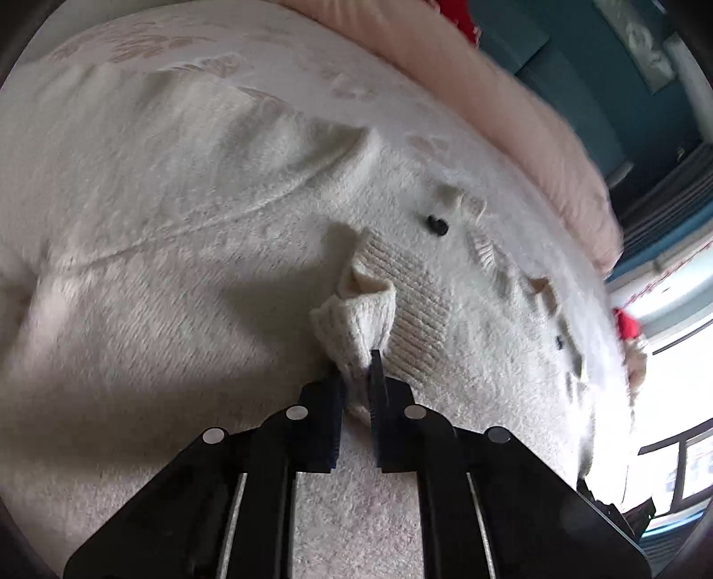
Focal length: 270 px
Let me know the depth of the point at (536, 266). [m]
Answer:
The point at (536, 266) sits about 0.282 metres away.
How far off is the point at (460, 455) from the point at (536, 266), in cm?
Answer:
Close to 31.2 centimetres.
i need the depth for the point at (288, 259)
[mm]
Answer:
Maybe 107 millimetres.
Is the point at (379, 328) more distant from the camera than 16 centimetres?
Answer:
no
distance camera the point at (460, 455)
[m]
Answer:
Looks like 0.053 metres.
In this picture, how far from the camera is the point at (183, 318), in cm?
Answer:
The depth is 7.7 centimetres.
